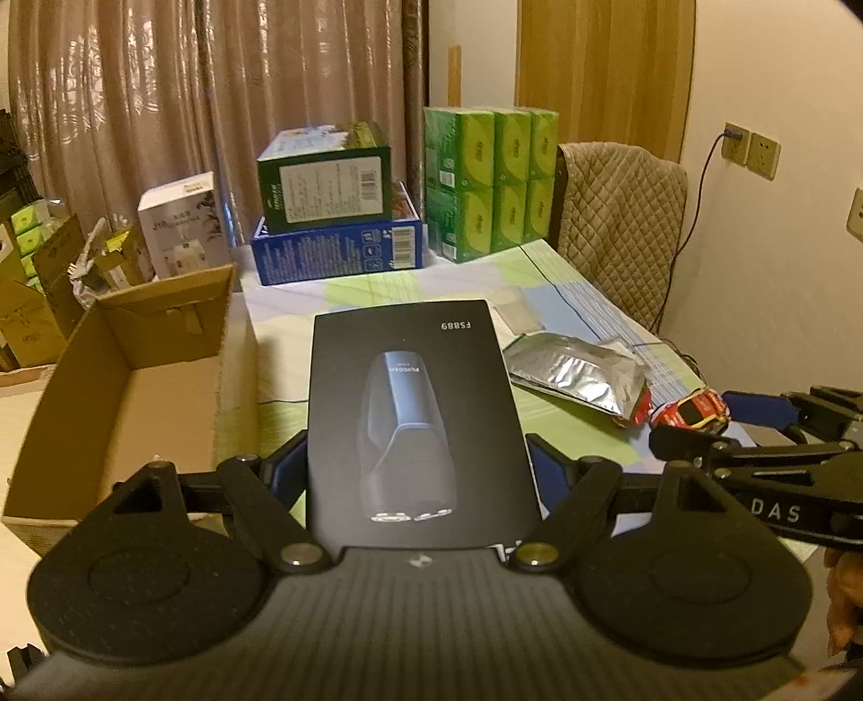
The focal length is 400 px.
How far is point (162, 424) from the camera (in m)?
0.41
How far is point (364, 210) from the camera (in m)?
0.60
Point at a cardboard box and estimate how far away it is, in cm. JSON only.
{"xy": [319, 176], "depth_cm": 55.1}
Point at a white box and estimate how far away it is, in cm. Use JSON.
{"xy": [178, 215], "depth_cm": 53.5}
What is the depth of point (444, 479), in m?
0.12
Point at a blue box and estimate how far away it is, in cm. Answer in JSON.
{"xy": [349, 249], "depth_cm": 63.5}
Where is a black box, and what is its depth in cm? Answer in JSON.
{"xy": [418, 453], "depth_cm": 12.8}
